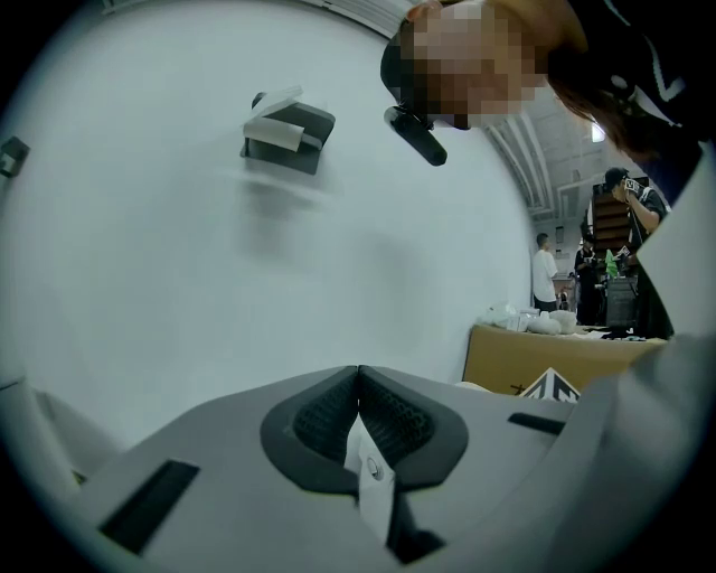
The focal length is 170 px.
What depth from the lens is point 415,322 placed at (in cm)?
49.8

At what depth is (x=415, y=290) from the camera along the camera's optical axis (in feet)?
1.63

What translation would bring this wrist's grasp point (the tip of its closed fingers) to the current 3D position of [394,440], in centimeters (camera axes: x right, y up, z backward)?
(1.0, -3.0, 3.9)

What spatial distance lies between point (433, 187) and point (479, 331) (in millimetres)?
642

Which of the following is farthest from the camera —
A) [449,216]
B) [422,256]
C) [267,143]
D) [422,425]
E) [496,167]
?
[496,167]

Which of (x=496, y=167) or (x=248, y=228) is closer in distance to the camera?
(x=248, y=228)

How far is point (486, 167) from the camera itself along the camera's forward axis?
36.38 inches

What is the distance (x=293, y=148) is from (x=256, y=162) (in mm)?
112

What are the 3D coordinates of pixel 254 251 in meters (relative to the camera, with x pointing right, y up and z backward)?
(-0.208, 0.068, -0.300)

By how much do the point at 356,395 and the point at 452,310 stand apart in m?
0.61

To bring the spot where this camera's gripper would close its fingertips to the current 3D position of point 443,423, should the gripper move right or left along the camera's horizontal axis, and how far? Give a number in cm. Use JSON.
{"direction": "right", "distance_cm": 2.3}

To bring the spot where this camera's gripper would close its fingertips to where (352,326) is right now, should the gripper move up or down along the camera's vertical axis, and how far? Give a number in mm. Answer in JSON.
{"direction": "down", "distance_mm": 45}

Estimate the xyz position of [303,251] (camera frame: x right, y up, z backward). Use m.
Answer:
(-0.120, 0.073, -0.347)

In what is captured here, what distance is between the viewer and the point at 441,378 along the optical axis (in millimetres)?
576

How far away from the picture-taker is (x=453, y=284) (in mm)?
599

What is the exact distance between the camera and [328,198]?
0.37 metres

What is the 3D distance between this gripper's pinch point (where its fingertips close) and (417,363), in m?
0.48

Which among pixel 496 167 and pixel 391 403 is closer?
pixel 391 403

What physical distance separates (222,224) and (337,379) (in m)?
0.36

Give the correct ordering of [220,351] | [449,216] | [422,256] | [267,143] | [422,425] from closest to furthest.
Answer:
[422,425] < [220,351] < [267,143] < [422,256] < [449,216]

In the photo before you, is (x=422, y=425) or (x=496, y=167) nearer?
(x=422, y=425)

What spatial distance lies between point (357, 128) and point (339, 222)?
1.128ft

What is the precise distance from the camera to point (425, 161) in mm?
557

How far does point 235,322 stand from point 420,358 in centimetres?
52.2

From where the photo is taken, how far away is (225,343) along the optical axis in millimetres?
268

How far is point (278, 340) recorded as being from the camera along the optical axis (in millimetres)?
318

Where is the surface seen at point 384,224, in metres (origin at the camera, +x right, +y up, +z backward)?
(0.068, 0.169, -0.448)
